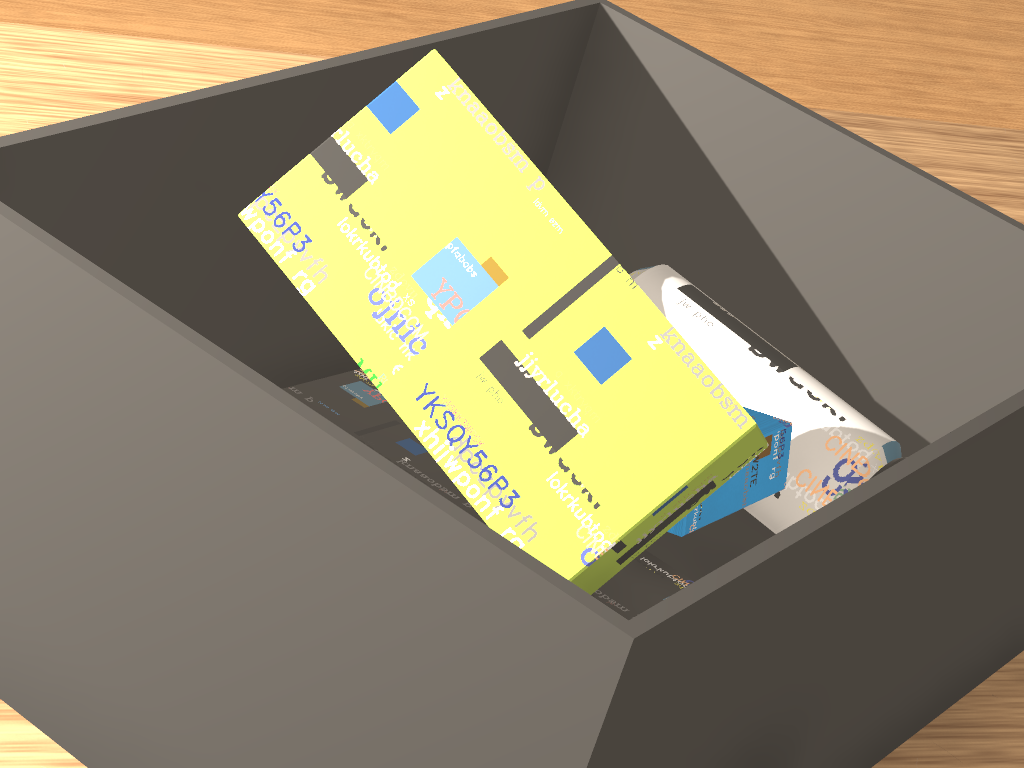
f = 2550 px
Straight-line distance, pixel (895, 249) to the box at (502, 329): 26.1 cm.
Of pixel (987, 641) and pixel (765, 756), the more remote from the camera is pixel (987, 641).
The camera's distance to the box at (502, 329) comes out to 88.3 cm.
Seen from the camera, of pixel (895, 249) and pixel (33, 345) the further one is pixel (895, 249).
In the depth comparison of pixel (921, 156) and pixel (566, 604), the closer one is pixel (566, 604).
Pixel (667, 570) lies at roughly 95.5 cm from the camera.
